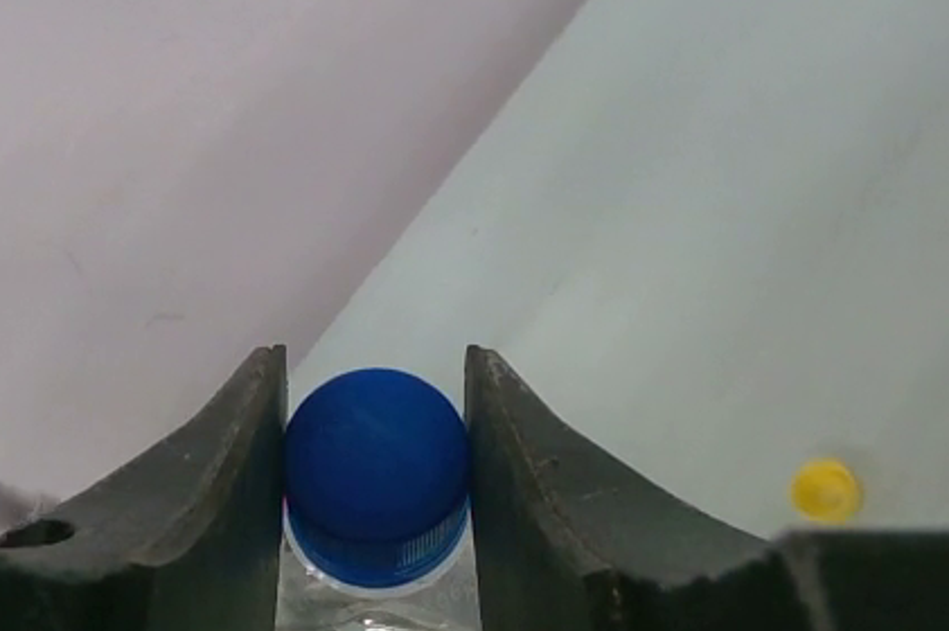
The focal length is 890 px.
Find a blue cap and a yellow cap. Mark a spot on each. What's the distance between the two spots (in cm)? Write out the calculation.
Blue cap: pixel (379, 451), depth ≈ 13.0 cm
Yellow cap: pixel (823, 485), depth ≈ 42.1 cm
Offset across the image ≈ 22.6 cm
Depth offset = 42.1 - 13.0 = 29.1 cm
Straight-line distance = √(offset across the image² + depth offset²) = √(22.6² + 29.1²) = 36.8 cm
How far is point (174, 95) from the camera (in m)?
0.812
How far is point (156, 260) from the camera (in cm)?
84.6
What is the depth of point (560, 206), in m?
0.721
